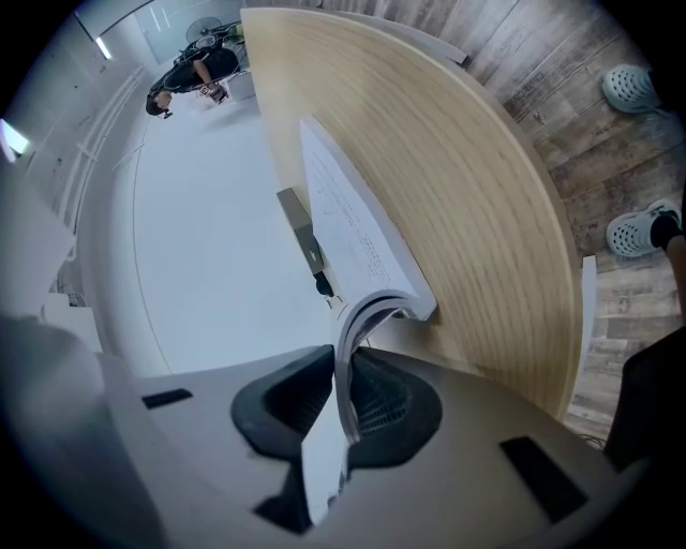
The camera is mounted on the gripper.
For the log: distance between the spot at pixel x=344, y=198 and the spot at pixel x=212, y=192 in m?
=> About 1.378m.
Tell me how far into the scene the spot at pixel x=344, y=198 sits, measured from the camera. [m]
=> About 0.131m.
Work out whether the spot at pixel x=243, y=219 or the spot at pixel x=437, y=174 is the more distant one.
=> The spot at pixel x=243, y=219.
